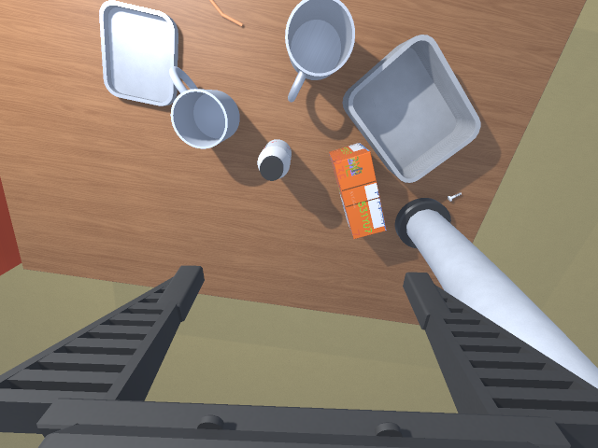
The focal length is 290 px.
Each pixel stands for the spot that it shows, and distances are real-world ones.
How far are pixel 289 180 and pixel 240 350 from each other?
1.239m

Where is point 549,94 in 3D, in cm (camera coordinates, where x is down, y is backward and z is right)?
(-43.6, -97.9, 84.4)

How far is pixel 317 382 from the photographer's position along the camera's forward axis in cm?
155.3

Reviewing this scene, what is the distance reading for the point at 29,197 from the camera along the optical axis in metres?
0.501

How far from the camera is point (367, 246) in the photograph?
1.759 feet

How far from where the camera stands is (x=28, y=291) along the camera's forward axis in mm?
1323

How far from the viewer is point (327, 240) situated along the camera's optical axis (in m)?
0.531

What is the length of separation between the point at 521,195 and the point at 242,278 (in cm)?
114.0

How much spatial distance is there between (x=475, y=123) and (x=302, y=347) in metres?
1.318

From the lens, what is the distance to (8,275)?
1289 mm

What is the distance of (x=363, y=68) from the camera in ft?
1.372

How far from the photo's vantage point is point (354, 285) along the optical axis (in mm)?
571

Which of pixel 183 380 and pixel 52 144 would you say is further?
pixel 183 380

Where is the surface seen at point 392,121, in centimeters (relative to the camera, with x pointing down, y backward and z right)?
(-15.6, -44.4, 14.3)

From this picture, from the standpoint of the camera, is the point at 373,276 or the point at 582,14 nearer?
the point at 373,276

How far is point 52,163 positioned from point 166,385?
4.916ft

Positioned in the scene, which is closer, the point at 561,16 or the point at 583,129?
the point at 561,16
